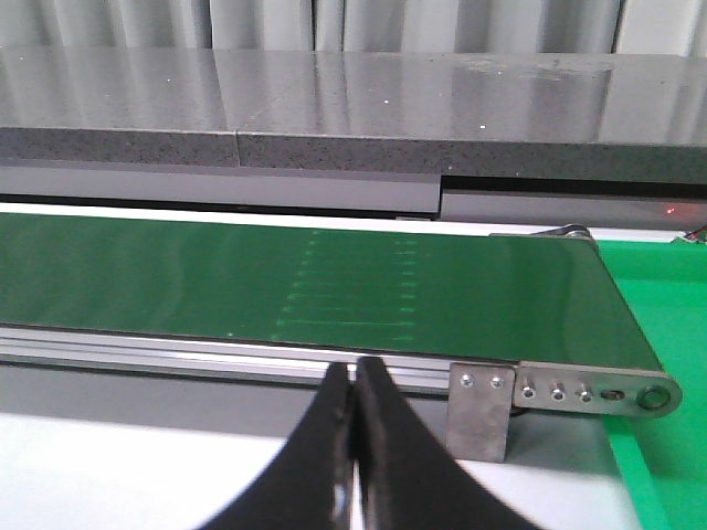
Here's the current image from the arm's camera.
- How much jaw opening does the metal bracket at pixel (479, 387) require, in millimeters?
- The physical width of the metal bracket at pixel (479, 387) comes out to 33 millimetres.
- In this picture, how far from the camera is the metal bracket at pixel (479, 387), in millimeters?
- The camera's distance to the metal bracket at pixel (479, 387) comes out to 296 millimetres.
